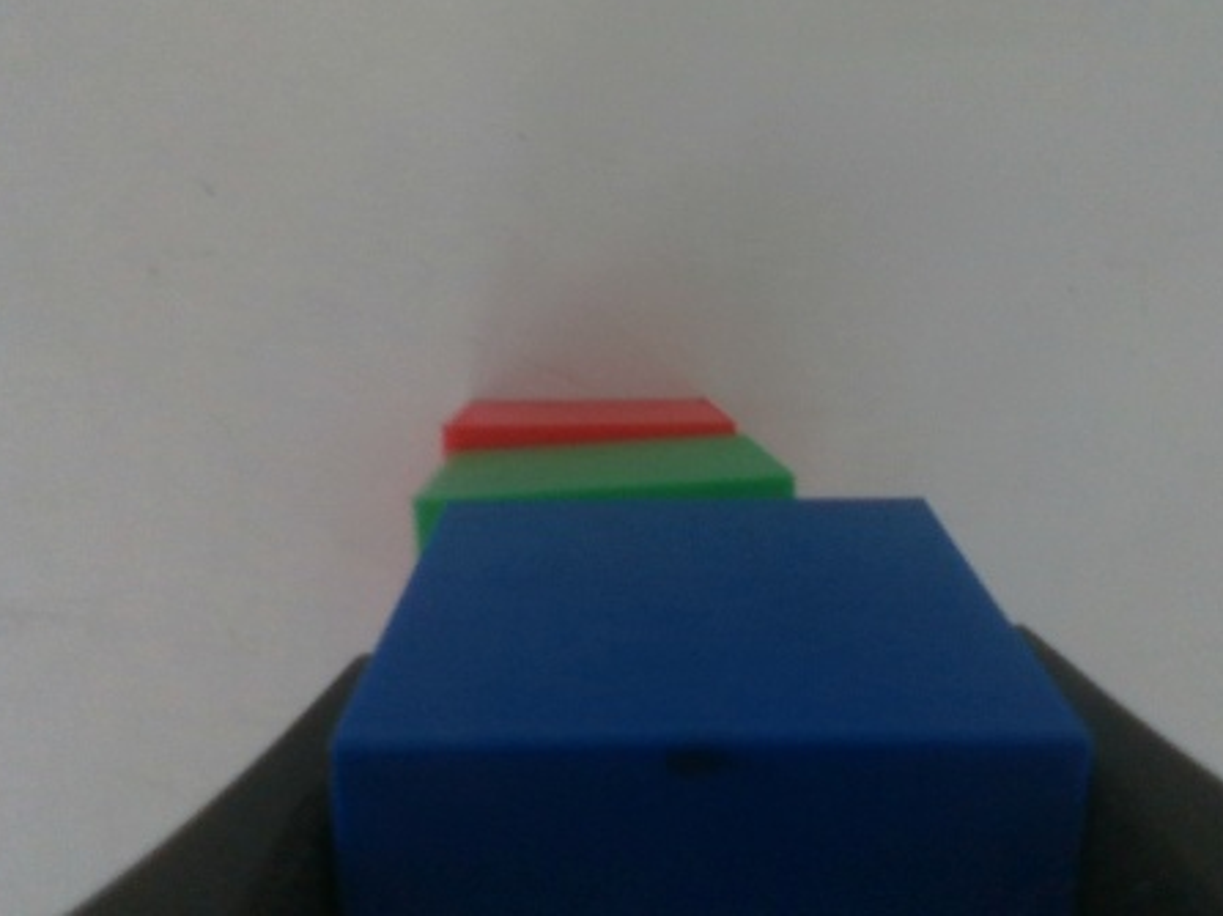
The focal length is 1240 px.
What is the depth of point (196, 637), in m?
0.25
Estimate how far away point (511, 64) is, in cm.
24.8
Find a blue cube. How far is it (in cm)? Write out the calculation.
Pixel: (706, 711)
Edges: (346, 707), (1068, 707)
Span in the image = 1068 - 346 = 722 px
Physical span ~ 5.8 cm
Depth = focal length * physical span / span in the image = 1240 * 5.8 / 722 = 10.0 cm
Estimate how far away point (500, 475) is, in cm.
22.5
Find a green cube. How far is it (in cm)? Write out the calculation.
Pixel: (656, 467)
Edges: (415, 502), (769, 456)
Span in the image = sqrt((769 - 415)**2 + (502 - 456)**2) = 357 px
Physical span ~ 6.9 cm
Depth = focal length * physical span / span in the image = 1240 * 6.9 / 357 = 24.0 cm
